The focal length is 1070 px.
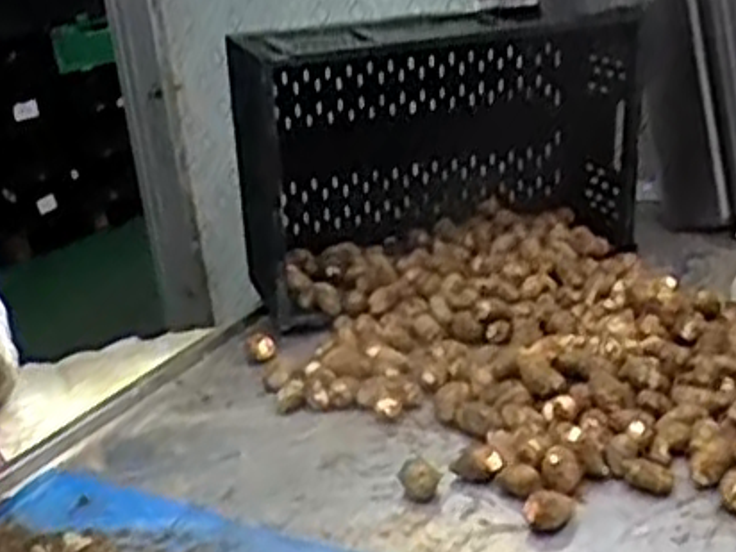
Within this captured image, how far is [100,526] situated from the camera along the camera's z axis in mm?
1105

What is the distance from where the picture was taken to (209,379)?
1.42 m

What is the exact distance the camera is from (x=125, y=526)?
110.3 cm

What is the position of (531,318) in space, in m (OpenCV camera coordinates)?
(0.213, 0.056, 1.387)

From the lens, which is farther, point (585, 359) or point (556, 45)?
point (556, 45)

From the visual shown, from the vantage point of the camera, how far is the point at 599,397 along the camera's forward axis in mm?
1146

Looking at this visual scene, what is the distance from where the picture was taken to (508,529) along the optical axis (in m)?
1.02

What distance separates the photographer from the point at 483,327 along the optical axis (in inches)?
55.29

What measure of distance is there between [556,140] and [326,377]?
61.2cm

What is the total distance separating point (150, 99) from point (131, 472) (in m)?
1.30

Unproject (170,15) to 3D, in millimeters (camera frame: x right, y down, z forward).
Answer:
(-415, -549, 2267)

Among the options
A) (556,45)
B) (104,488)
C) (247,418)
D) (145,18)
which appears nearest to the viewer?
(104,488)

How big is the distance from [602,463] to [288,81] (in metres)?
0.77

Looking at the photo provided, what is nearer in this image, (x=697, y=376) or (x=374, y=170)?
(x=697, y=376)

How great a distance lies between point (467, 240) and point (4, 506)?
788mm

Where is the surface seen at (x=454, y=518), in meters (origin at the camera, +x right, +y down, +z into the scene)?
(0.086, 0.241, 1.052)

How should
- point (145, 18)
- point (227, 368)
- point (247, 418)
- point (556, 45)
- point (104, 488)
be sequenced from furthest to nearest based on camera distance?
1. point (145, 18)
2. point (556, 45)
3. point (227, 368)
4. point (247, 418)
5. point (104, 488)

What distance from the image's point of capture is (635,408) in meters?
1.14

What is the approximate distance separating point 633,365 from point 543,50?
62.5cm

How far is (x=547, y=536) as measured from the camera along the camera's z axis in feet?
3.27

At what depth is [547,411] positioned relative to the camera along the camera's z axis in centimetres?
115.2

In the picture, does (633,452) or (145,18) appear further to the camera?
(145,18)

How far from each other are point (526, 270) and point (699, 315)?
10.15 inches
